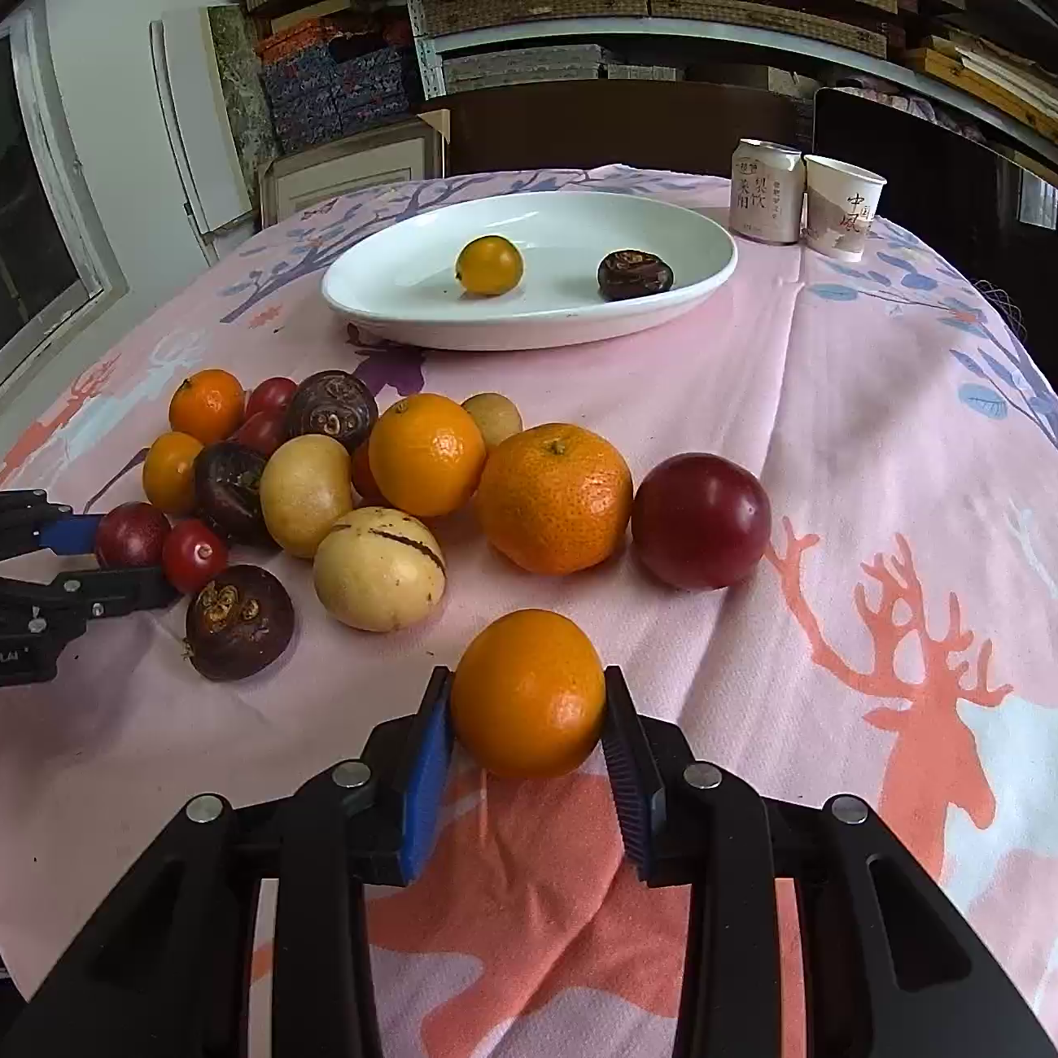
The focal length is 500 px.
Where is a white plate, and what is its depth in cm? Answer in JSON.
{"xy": [689, 237], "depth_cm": 27.9}
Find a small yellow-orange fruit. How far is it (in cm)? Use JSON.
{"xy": [490, 265], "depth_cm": 24.6}
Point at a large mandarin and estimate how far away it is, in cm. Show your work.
Location: (555, 499)
Opposite edges: (530, 573), (579, 426)
Size in the image = sqrt((579 - 530)^2 + (573 - 426)^2) = 155 px
True size: about 4.5 cm
Distance = focal length * true size / size in the image = 500 * 4.5 / 155 = 14.5 cm
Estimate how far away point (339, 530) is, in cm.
13.9
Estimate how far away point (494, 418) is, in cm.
17.8
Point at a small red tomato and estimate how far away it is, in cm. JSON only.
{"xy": [194, 556], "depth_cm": 15.5}
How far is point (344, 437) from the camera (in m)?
0.184
